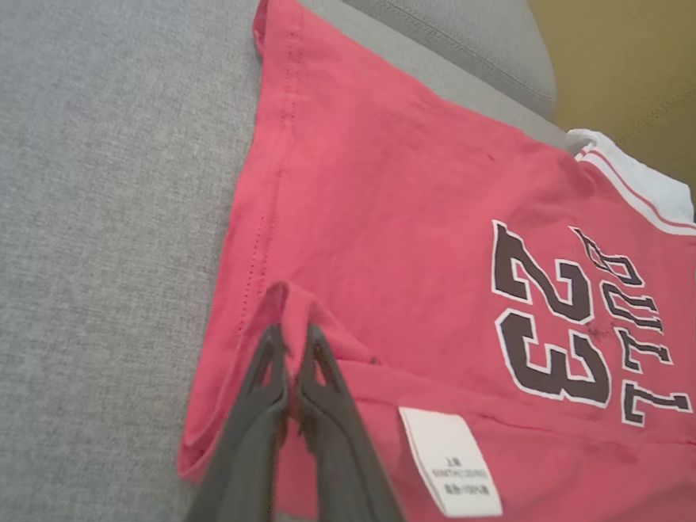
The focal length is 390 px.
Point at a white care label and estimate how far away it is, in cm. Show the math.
Pixel: (450, 464)
Edges: (426, 410), (475, 517)
Apparent size = √((475 - 426)² + (517 - 410)²) = 118 px
Actual size ≈ 3.4 cm
Depth = focal length × actual size / apparent size = 390 × 3.4 / 118 = 11.2 cm
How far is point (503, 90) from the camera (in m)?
0.495
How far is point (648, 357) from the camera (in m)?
0.230
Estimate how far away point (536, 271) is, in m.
0.216
